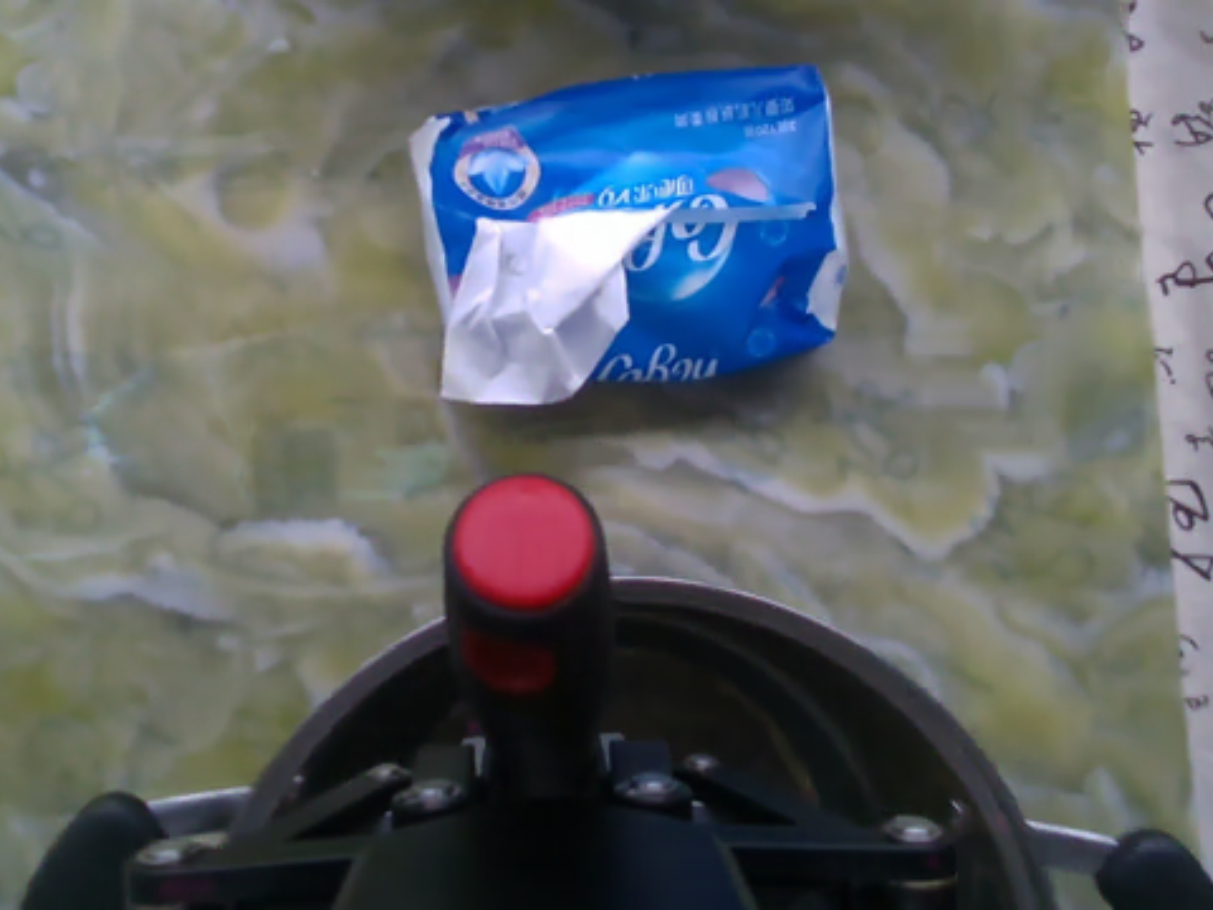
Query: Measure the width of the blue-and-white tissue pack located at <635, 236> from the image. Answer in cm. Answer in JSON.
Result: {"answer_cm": 14.2}
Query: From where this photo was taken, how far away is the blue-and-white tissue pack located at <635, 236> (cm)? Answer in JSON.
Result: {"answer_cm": 38.6}
